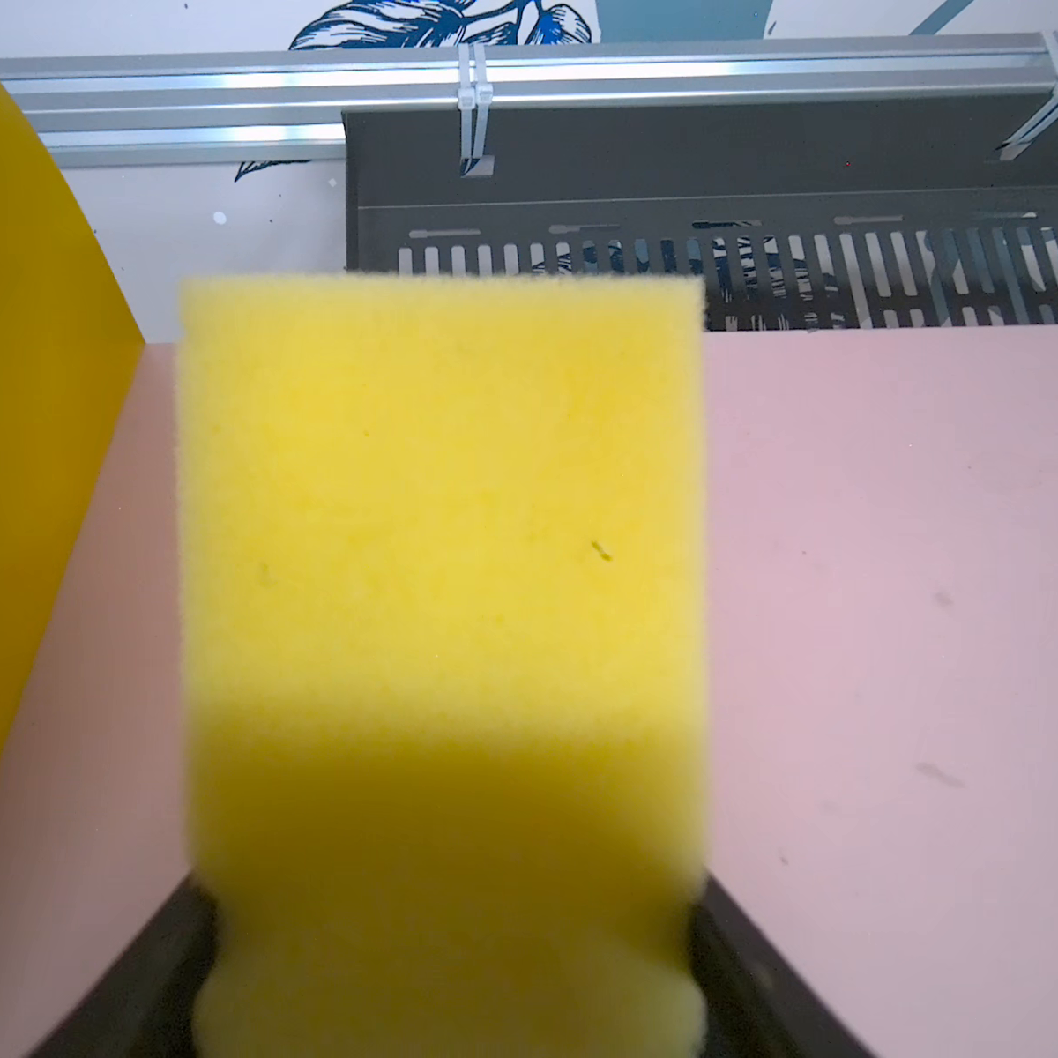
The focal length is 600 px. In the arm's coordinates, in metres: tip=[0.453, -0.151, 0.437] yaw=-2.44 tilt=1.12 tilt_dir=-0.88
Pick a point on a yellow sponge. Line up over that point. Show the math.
Yellow sponge: pixel (361, 453)
Going straight down, the gripper lands at: (441, 870)
Offset right in the image ≈ -0.011 m
Offset up in the image ≈ 0.035 m
Image right, in the arm's axes = (cos(yaw), sin(yaw)) = (cos(-2.44), sin(-2.44)) = (-0.764, -0.645)
Image up, in the arm's axes = (-sin(yaw), cos(yaw)) = (0.645, -0.764)
Move = offset right × image right + offset up × image up = -0.011 × (-0.764, -0.645) + 0.035 × (0.645, -0.764) = (0.031, -0.020) m
Goal = tip + move = (0.453, -0.151) + (0.031, -0.020) = (0.484, -0.171) m
Distance to move = √(0.031² + (-0.020)²) = 0.037 m
Lined up to begin with (within 0.02 m)? 0.037 ≥ 0.02, so no
